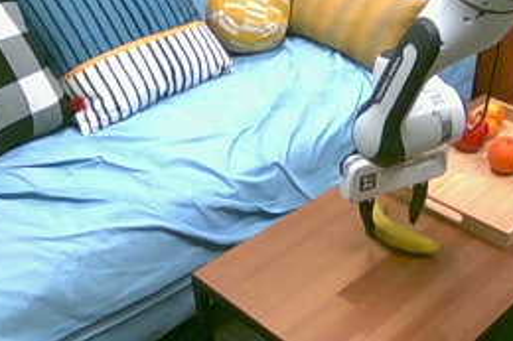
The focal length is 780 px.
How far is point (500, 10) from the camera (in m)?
0.974
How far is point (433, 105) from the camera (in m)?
1.154
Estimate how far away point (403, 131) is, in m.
1.107
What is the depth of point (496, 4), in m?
0.967
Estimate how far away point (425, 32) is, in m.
1.010
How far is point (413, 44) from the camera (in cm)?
102.7
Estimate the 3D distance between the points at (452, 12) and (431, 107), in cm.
19.0
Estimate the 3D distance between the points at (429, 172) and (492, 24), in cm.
41.4
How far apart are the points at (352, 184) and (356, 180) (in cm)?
0.9
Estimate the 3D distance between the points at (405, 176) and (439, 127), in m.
0.200
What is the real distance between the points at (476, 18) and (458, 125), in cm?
22.5
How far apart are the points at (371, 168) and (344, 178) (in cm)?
4.9
